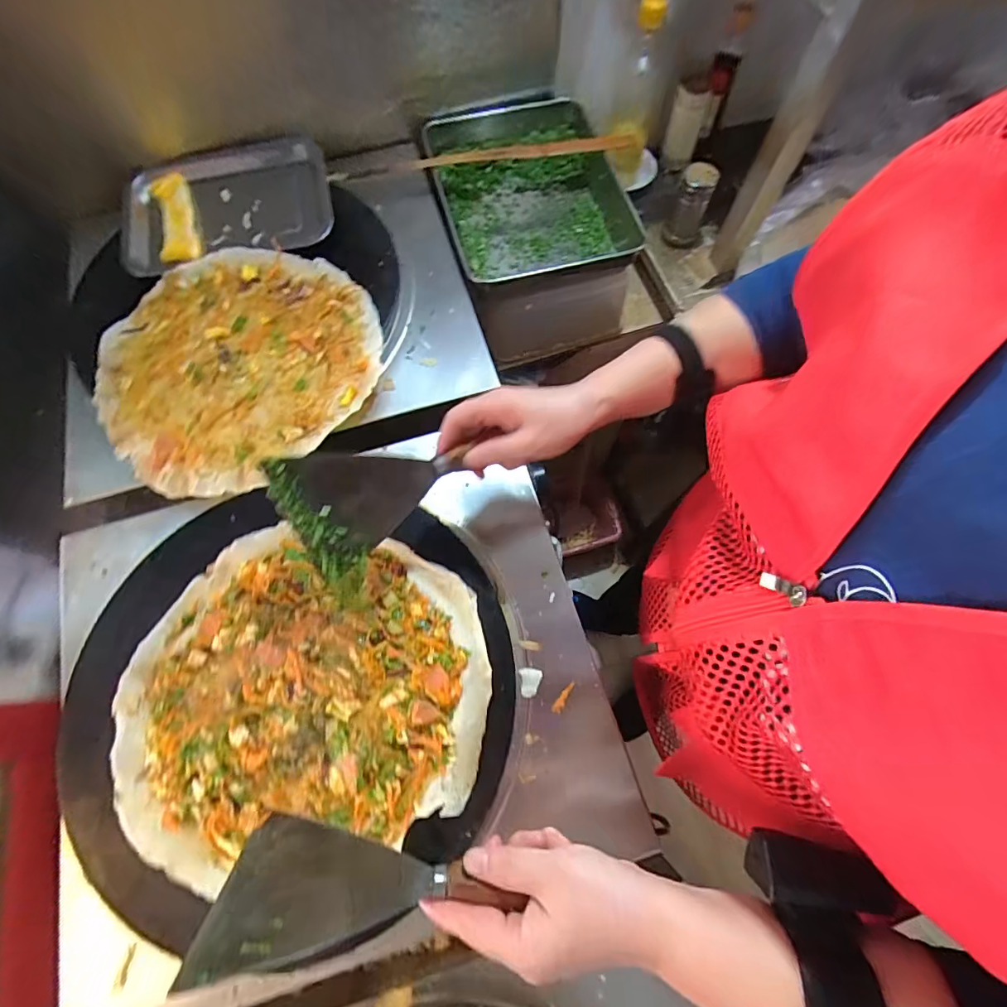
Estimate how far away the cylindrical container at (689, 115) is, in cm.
73.2
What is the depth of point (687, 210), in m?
0.665
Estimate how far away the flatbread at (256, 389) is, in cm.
54.0
